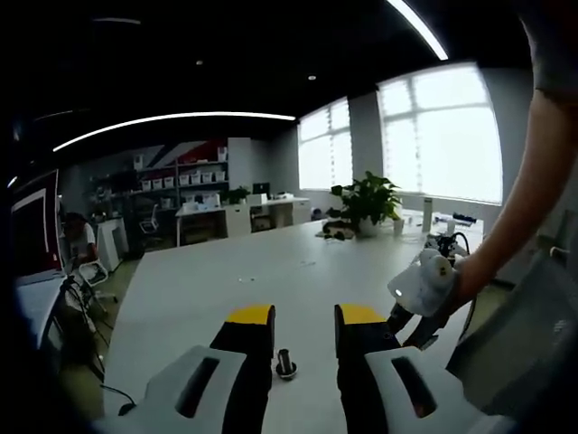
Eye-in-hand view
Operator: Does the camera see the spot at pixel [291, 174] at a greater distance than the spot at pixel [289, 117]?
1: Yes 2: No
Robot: 1
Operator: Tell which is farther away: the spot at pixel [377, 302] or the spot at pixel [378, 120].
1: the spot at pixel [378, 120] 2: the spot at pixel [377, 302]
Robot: 1
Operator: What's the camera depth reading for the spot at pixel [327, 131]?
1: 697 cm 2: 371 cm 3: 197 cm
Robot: 2
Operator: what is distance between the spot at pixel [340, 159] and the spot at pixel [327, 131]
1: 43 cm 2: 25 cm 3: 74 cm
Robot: 3
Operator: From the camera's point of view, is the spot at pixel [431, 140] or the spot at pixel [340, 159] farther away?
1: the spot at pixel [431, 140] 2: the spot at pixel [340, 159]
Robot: 2
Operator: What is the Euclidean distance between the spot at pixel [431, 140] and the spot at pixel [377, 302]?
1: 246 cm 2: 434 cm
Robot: 1
